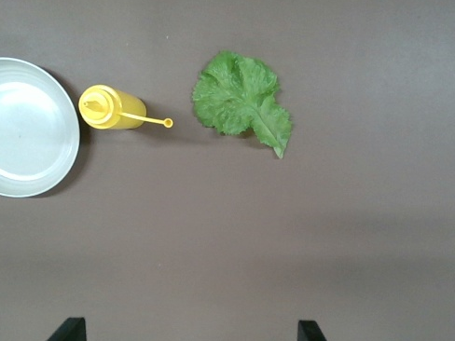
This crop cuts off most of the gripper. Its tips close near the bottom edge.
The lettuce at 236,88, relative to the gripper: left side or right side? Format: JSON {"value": "right"}
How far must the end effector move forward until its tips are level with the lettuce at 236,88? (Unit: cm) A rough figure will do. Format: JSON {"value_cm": 37}
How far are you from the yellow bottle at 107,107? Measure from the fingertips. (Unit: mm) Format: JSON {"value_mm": 293}
